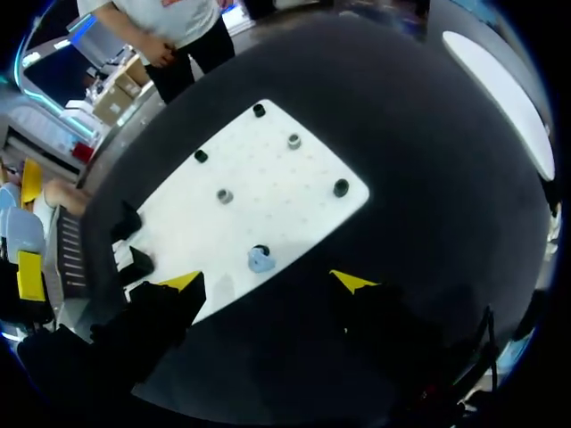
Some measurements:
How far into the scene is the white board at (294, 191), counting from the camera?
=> approximately 15.6cm
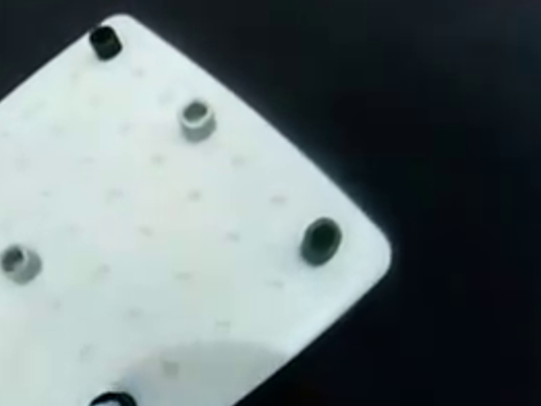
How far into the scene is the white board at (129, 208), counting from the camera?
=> approximately 14.4cm
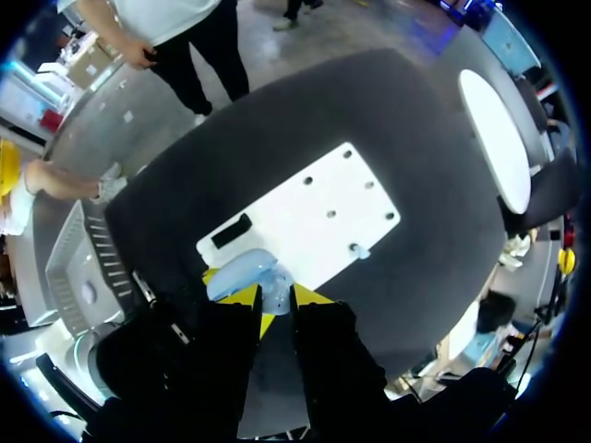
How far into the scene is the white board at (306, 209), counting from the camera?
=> approximately 28.5cm
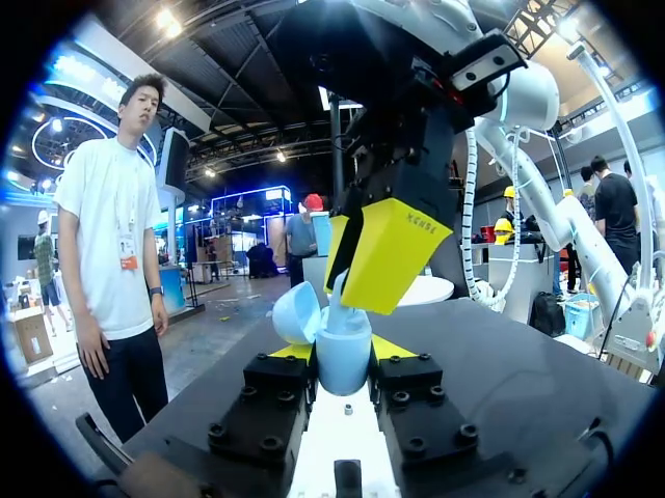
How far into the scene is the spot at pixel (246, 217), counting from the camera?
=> approximately 540.7cm
